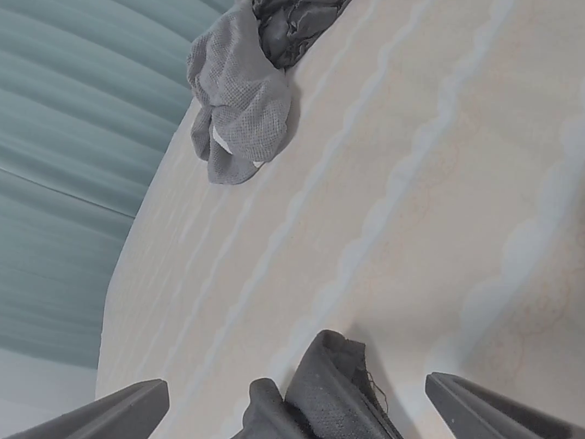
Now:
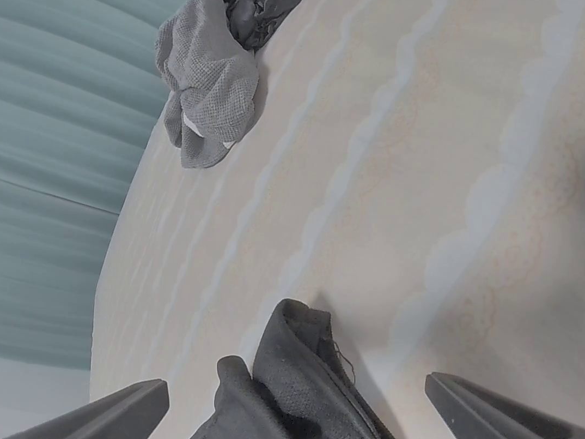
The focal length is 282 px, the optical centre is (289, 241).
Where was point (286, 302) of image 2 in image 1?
[325, 333]
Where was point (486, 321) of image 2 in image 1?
[515, 362]
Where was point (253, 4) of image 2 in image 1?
[286, 24]
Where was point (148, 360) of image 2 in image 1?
[165, 369]
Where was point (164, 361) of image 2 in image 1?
[182, 372]
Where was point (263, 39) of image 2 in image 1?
[294, 58]
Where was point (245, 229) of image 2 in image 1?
[277, 252]
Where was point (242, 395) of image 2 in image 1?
[274, 417]
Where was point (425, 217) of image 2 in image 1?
[462, 261]
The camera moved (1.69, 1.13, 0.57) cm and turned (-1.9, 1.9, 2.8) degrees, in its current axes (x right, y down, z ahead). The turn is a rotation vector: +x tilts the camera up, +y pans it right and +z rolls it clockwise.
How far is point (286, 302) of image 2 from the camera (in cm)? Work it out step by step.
In image 1: (325, 333)
Lens distortion: small
Without the rotation = (325, 333) rotated by (1.9, -1.9, -2.8) degrees = (319, 321)
Disparity in x = 319 - 286 = 33 px
Pixels from centre = 319 - 289 = 30 px
Depth = (focal length * move right - pixels from centre * move ahead) / disparity = (282 * 1.69 - 30 * 0.57) / 33 = (476.58 - 17.1) / 33 = 459.48 / 33 = 13.9 cm
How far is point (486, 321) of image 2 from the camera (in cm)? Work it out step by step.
In image 1: (515, 362)
Lens distortion: too large to triangulate
Estimated depth ~ 8.2 cm
